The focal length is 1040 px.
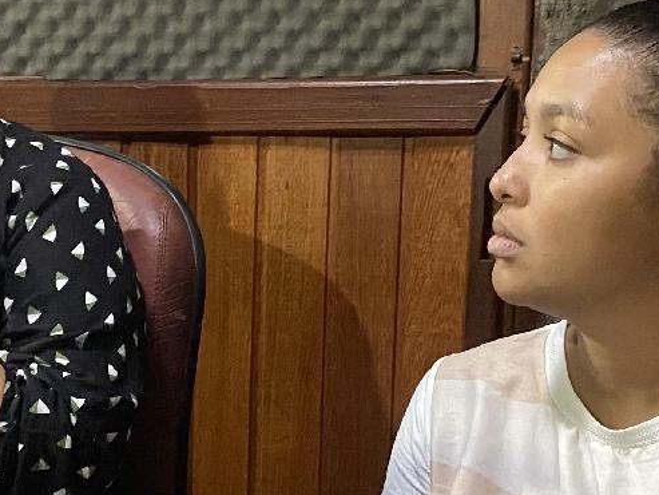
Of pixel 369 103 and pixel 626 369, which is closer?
pixel 626 369

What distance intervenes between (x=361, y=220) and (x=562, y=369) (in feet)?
2.19

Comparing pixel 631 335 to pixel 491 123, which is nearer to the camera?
pixel 631 335

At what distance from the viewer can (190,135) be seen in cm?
171

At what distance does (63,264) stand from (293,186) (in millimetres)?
568

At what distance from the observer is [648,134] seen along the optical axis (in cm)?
95

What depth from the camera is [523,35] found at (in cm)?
159

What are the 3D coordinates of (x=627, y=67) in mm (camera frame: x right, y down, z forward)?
(268, -163, 968)

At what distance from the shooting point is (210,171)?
1.72m

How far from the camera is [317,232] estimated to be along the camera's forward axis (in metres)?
1.70

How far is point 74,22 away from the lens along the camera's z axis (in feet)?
5.66

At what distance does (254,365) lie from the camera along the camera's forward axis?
5.77 ft

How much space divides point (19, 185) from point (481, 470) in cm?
65

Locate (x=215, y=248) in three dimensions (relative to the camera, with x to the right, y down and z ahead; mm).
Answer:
(-193, 1, 1747)

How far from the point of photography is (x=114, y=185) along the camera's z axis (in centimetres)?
134

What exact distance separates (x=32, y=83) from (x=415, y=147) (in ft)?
2.16

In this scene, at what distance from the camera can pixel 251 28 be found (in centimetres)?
167

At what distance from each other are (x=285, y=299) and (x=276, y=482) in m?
0.32

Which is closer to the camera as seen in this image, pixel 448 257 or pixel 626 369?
pixel 626 369

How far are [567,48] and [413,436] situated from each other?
420mm

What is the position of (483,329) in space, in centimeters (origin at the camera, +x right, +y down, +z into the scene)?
(24, 13, 165)
